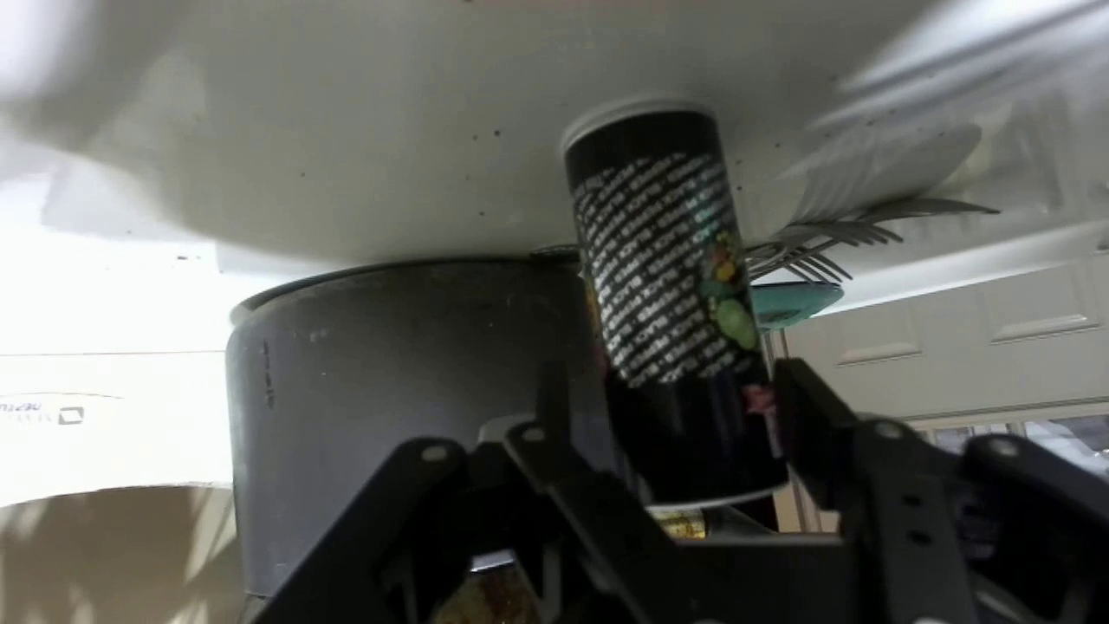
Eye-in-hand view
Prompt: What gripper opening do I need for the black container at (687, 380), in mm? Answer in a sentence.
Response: In reality, the black container at (687, 380) is 37 millimeters wide.

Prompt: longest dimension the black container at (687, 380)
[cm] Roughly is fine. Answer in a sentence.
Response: The longest measurement of the black container at (687, 380) is around 9 centimeters.

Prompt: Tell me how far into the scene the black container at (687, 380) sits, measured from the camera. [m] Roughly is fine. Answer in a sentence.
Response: The black container at (687, 380) has a depth from the camera of 0.14 meters.

